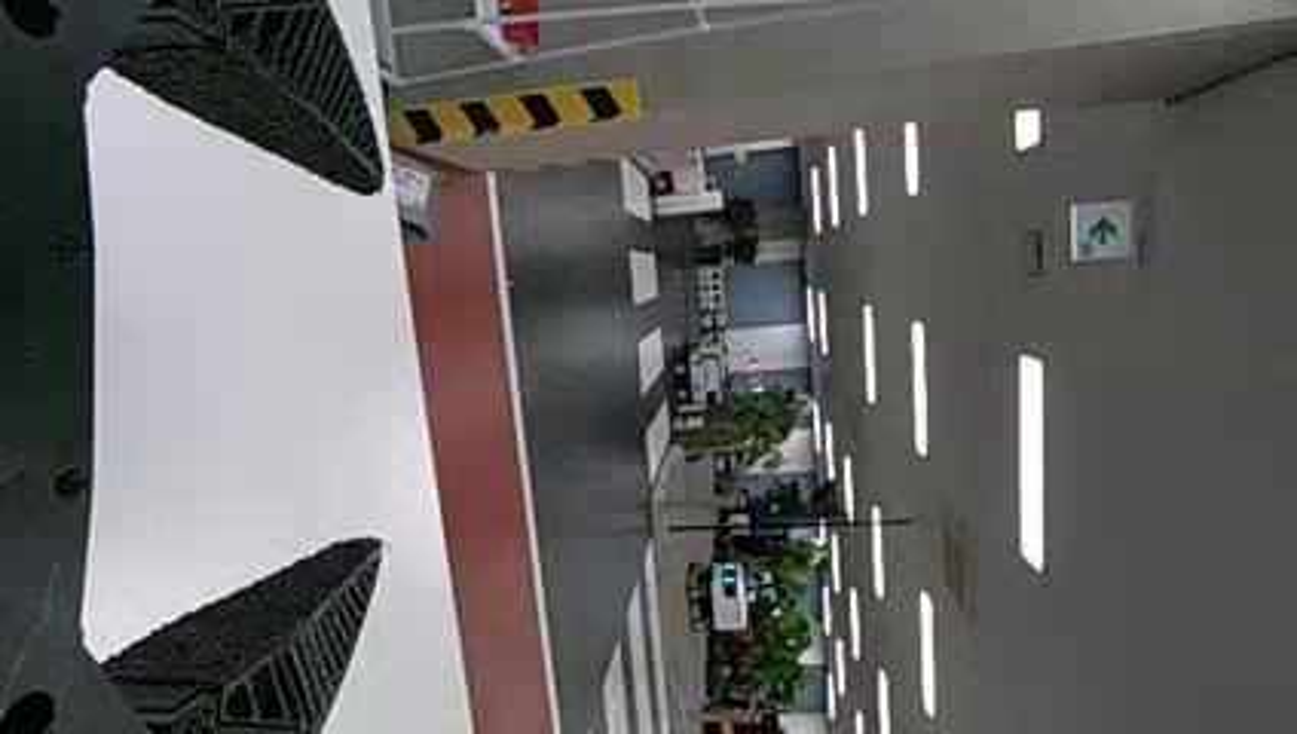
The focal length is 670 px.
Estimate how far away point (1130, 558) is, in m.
2.920
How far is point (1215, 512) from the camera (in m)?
2.366
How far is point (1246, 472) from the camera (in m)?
2.212
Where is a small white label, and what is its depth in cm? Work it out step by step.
Location: (1105, 237)
Edge pixels: (1100, 201), (1105, 259)
Size in the image = √((1105 - 1100)² + (259 - 201)²) = 58 px
True size ≈ 23.3 cm
Depth = focal length · true size / size in the image = 670 · 23.3 / 58 = 269.2 cm
